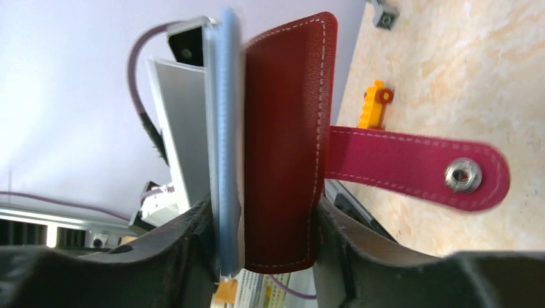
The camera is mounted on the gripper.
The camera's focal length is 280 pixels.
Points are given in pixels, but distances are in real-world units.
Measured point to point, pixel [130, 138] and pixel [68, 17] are 0.325 meters apart.
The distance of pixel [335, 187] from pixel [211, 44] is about 0.592 meters.
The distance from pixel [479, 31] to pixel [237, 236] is 0.357 meters.
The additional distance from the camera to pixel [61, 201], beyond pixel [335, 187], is 0.136 meters.
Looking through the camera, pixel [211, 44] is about 0.090 meters away.
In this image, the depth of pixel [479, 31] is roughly 0.305 meters.
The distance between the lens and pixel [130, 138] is 0.756 meters.
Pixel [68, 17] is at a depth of 0.675 meters.
